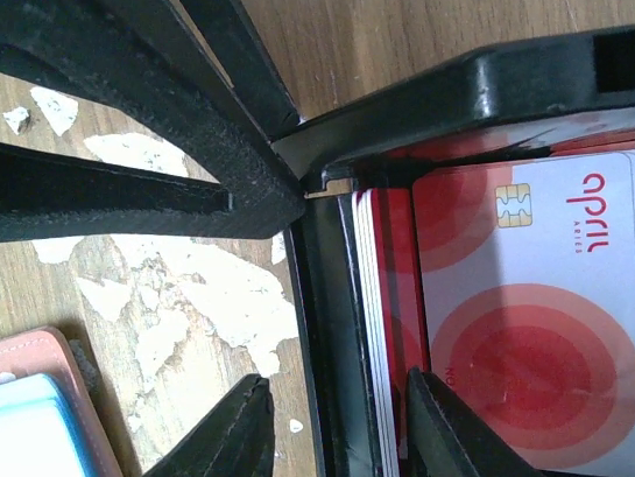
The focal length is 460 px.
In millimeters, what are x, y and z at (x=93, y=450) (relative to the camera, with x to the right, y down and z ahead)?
(-73, 70, 151)

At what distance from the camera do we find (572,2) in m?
0.122

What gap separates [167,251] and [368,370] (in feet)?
0.284

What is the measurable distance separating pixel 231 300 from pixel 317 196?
6.5 centimetres

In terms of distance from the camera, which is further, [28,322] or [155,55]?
[28,322]

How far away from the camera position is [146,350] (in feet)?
0.504

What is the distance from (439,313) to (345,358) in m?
0.047

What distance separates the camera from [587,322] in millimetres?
116

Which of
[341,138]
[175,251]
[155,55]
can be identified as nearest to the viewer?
[155,55]

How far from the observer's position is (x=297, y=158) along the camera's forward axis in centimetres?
9.8

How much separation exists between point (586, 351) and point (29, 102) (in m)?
0.183

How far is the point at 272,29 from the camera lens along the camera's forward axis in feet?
0.445

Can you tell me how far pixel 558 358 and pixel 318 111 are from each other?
97mm

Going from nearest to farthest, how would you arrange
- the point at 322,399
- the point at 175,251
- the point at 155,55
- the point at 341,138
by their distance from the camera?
the point at 155,55 < the point at 341,138 < the point at 322,399 < the point at 175,251

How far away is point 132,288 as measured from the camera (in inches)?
5.98

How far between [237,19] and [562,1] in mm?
90

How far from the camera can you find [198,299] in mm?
149

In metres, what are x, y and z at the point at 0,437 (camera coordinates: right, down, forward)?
(-0.104, 0.065, 0.152)

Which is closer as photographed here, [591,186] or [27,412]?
[591,186]

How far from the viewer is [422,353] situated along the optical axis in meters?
0.122

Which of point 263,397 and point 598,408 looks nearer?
point 263,397

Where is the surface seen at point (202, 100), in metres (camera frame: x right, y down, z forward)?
(-0.016, -0.020, 0.065)

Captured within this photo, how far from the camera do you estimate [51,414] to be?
0.147 m
